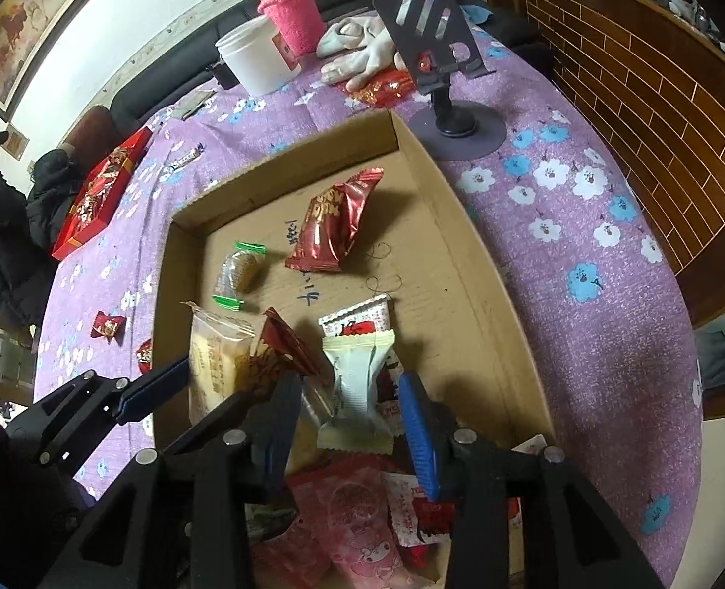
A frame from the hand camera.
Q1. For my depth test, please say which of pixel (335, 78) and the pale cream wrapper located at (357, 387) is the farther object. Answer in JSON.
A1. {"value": "pixel (335, 78)"}

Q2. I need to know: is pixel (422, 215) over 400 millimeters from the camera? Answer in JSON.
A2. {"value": false}

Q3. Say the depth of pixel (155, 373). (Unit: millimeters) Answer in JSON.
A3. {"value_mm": 124}

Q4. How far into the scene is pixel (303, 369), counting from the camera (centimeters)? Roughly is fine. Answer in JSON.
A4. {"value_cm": 16}

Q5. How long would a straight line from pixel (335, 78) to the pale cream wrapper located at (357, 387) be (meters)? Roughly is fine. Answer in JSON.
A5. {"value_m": 0.33}

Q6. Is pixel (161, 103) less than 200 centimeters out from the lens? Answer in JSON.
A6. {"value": true}

